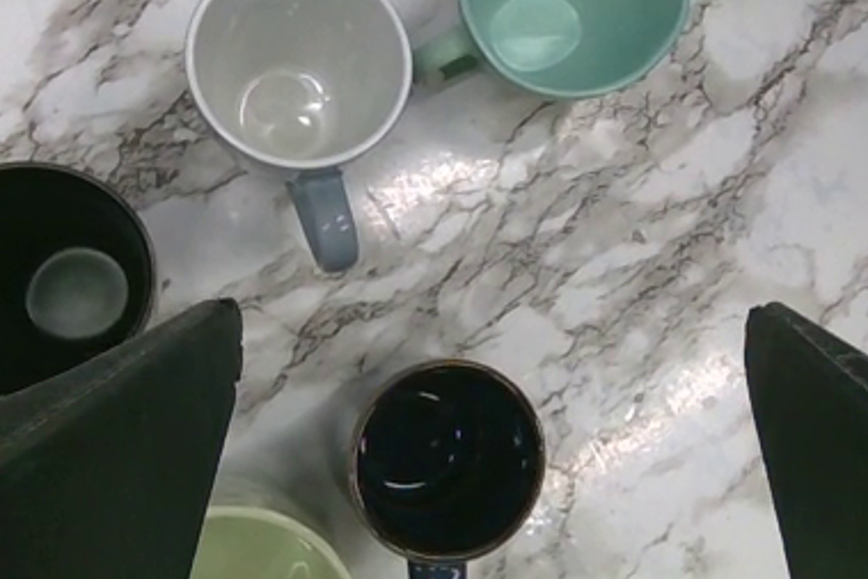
**Pick the white mug at (296, 40) as your reference: is the black mug at (26, 266) to the left or to the right in the frame?**
left

**Should the black mug at (26, 266) go down or up in the frame in order to reach the white mug at (296, 40)?**
up

**Should the dark blue mug at (443, 472) be moved right in order to line up with the stationary gripper? (Y/N)**
Y

